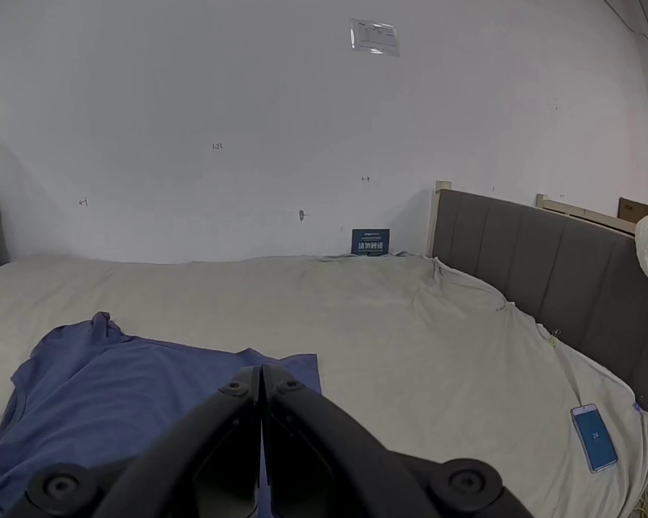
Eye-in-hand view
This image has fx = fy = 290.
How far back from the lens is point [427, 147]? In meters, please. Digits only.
1.192
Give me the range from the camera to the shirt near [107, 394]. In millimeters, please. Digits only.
357
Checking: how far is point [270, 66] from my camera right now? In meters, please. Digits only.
0.950
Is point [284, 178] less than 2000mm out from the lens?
yep
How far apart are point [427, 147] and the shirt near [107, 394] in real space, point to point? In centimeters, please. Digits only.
139.1
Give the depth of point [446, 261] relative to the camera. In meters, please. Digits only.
1.104
